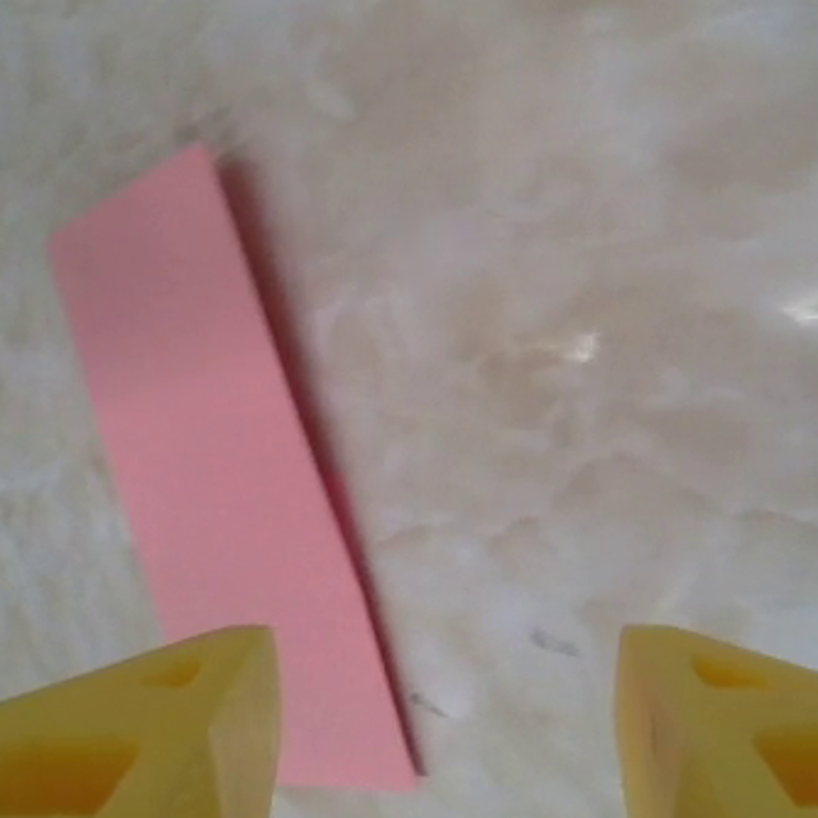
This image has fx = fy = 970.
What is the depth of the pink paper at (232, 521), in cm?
31.4
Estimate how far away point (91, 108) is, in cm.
33.5
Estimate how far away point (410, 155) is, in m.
0.240
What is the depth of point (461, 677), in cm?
25.1
